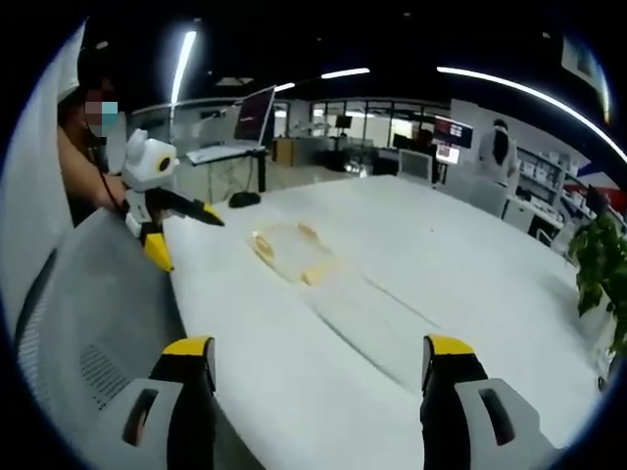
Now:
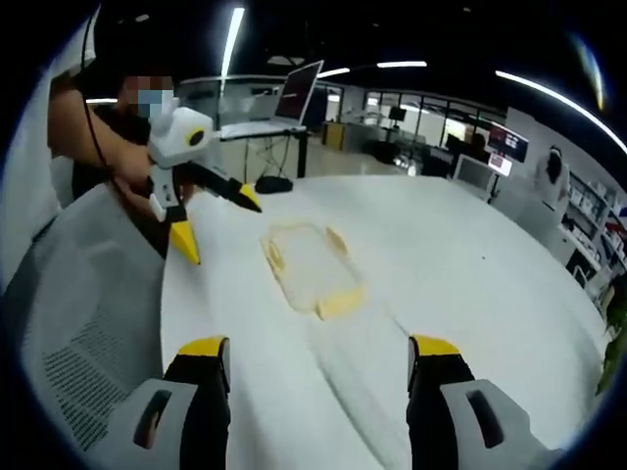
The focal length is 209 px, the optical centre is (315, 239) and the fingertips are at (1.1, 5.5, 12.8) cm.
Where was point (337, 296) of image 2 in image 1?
[318, 269]
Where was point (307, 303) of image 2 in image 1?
[295, 276]
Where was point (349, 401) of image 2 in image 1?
[349, 336]
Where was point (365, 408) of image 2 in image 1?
[365, 340]
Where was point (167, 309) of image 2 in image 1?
[181, 298]
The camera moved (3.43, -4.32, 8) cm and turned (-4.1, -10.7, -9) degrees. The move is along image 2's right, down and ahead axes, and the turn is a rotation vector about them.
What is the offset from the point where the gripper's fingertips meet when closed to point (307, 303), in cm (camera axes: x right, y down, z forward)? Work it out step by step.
Match in image 1: (295, 276)
Lens distortion: small
With the camera's turn undone = (295, 276) rotated by (4.1, 10.7, 9) degrees = (330, 260)
Parallax in y = 260 - 303 = -43 px
Pixels from centre = 260 - 239 = 21 px
Depth = (focal length * move down - pixels from centre * move ahead) / parallax = (209 * (-4.32) - 21 * 8) / (-43) = (-902.88 - 168) / (-43) = -1070.88 / (-43) = 24.9 cm
Right of the camera: about -1.0 cm
Down from the camera: about 7.8 cm
Offset = (right, down, depth) - fingertips = (-1.0, 7.8, 24.9) - (1.1, 5.5, 12.8) = (-2.1, 2.3, 12.1) cm
Is that point where the fingertips would close? no
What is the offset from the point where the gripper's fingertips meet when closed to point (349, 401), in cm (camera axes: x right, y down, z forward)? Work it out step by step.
Match in image 1: (349, 336)
Lens distortion: too large to triangulate
Estimated depth: about 14.9 cm
Right of the camera: about 3.2 cm
Down from the camera: about 15.1 cm
Offset = (right, down, depth) - fingertips = (3.2, 15.1, 14.9) - (1.1, 5.5, 12.8) = (2.1, 9.6, 2.1) cm
Is that point where the fingertips would close? no
